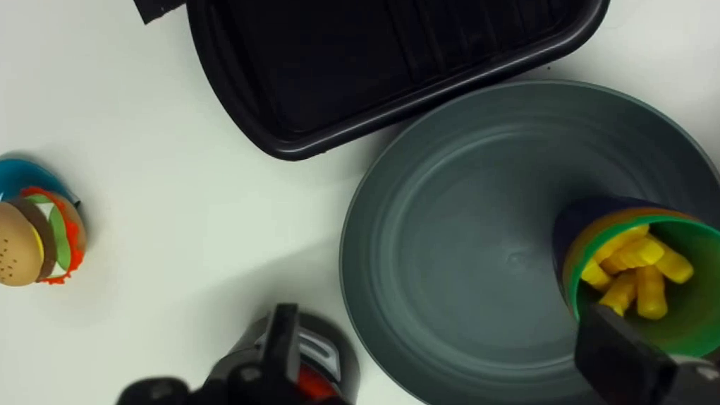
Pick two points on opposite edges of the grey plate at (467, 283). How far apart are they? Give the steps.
Actual size ≈ 24.6 cm
Edges: (414, 396), (628, 96)
Size in the image = √((628 − 414)² + (396 − 96)²) = 369 px
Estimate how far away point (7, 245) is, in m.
0.375
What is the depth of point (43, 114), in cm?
41.4
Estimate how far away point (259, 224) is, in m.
0.410
